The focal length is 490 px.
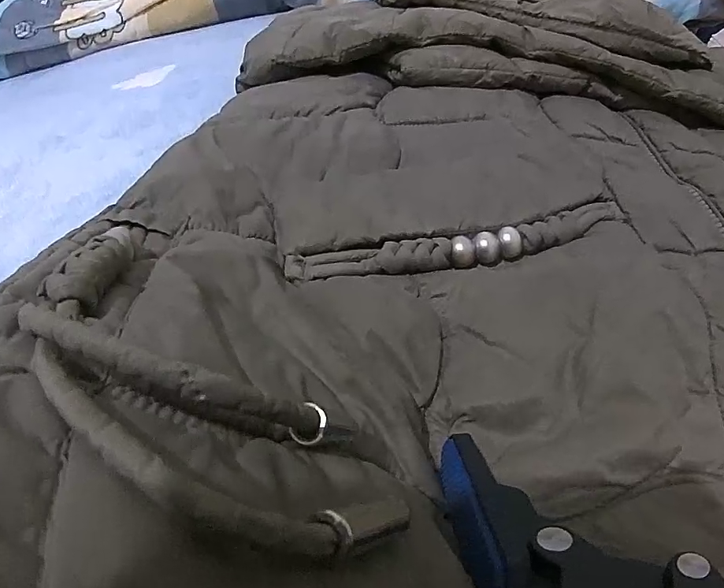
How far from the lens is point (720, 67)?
27.8cm

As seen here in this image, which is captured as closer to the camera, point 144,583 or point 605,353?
point 144,583

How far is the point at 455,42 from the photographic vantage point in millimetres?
266

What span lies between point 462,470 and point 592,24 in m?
0.300

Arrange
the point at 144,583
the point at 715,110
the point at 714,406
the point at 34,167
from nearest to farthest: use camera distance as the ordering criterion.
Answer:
the point at 144,583, the point at 714,406, the point at 715,110, the point at 34,167

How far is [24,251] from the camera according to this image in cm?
21.8

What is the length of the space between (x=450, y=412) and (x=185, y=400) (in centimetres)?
6.8

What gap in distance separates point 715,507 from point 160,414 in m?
0.138

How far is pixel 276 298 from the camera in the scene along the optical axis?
141 millimetres

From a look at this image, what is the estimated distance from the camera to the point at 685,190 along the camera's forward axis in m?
0.187

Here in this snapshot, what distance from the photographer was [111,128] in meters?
0.341

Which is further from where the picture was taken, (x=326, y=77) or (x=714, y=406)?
(x=326, y=77)

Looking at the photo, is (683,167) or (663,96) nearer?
(683,167)

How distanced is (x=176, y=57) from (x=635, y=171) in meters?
0.527

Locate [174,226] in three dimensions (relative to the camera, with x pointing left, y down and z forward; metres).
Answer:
(0.067, -0.025, 0.164)

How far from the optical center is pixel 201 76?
0.424 m

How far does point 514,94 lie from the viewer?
258 millimetres

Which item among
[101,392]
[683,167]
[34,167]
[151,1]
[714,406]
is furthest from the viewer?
[151,1]

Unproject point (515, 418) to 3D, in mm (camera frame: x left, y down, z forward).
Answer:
(-41, 33, 122)

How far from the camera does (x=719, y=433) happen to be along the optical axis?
10.7cm

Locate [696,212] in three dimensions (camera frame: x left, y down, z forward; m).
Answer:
(-0.147, -0.038, 0.174)

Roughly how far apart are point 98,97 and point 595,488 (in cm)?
52.9

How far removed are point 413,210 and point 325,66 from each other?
0.164 meters
